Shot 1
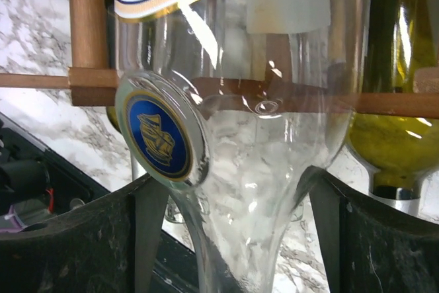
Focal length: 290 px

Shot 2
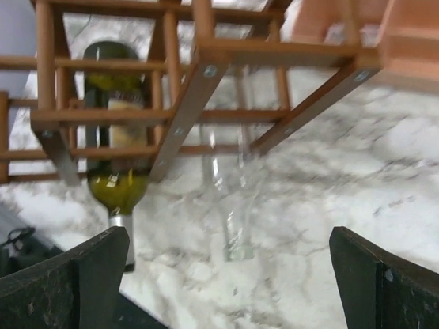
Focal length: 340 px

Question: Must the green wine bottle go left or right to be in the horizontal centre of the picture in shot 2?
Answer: Right.

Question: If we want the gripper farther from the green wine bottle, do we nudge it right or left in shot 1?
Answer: Left.

